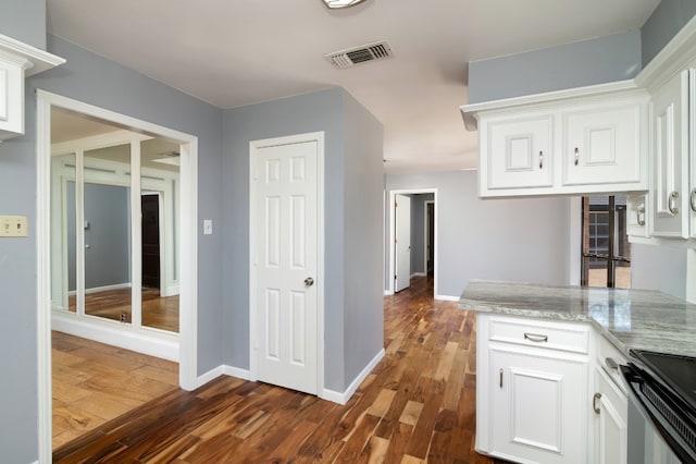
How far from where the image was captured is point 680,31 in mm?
1254

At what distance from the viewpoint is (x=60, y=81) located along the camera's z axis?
1.84 metres

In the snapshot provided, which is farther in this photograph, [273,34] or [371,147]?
[371,147]

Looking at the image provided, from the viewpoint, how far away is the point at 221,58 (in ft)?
6.89

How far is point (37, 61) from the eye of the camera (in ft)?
4.76

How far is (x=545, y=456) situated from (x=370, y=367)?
1.60 metres

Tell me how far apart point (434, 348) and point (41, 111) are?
12.6ft

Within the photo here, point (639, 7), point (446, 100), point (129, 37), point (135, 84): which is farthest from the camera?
point (446, 100)

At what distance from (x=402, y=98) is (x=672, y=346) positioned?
91.0 inches

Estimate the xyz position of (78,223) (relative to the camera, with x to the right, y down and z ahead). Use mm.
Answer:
(-3235, -98, 3822)

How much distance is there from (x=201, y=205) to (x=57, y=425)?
1.81 metres

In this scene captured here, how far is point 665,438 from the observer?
0.90m

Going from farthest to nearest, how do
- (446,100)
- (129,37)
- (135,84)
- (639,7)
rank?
(446,100), (135,84), (129,37), (639,7)

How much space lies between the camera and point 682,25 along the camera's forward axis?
1.37 m

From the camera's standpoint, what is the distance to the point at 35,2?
4.88 feet

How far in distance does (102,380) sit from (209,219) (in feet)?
5.59

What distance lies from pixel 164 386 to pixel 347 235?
6.72ft

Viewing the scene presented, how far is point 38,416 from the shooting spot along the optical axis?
1.72m

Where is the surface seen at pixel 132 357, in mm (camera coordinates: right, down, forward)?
(-2247, 1307, 3311)

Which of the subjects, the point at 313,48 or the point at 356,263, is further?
the point at 356,263

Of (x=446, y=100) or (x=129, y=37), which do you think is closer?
(x=129, y=37)

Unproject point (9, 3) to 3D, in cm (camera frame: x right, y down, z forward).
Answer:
(-149, -101, 140)

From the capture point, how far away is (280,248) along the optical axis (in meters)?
2.77
